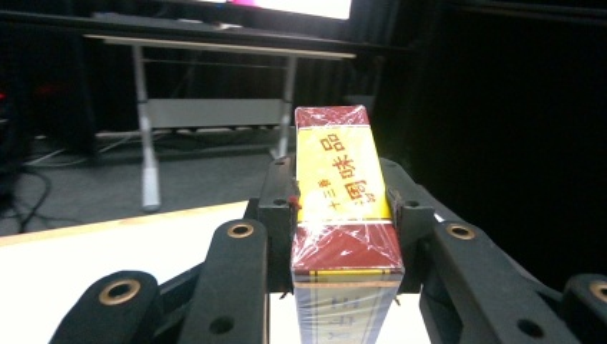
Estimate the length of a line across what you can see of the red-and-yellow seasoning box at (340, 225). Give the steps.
Physical size ≈ 2.2 cm
Edge pixels: (298, 225), (391, 225)
Size in the image = 391 − 298 = 93 px
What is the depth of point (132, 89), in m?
1.72
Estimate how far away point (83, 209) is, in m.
1.40
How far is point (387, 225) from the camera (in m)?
0.07
